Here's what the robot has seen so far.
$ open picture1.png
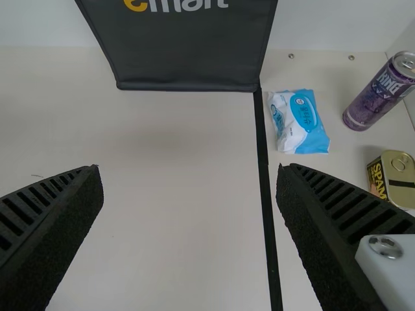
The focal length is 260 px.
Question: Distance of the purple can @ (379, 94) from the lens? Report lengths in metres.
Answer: 0.412

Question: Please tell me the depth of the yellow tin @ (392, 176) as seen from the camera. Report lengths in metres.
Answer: 0.416

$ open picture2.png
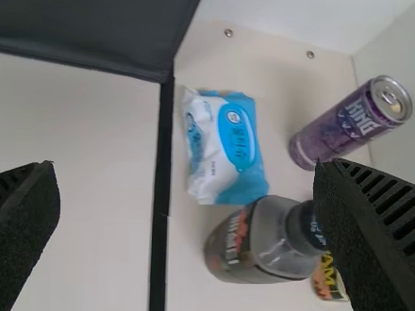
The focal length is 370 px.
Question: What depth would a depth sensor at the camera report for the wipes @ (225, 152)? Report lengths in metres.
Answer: 0.390

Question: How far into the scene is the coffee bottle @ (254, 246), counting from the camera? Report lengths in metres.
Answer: 0.297

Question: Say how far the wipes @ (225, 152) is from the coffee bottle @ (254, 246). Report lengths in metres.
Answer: 0.121

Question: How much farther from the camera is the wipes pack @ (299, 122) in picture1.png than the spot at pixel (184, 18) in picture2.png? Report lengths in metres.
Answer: 0.075

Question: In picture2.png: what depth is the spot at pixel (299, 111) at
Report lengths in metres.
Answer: 0.529

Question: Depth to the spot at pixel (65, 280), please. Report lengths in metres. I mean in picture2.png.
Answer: 0.345

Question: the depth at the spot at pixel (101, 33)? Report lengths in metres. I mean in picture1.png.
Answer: 0.416

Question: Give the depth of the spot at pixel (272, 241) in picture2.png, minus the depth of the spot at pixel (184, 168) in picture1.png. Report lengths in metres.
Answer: -0.174

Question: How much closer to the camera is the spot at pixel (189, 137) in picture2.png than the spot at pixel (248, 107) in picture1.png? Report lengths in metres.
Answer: 0.094

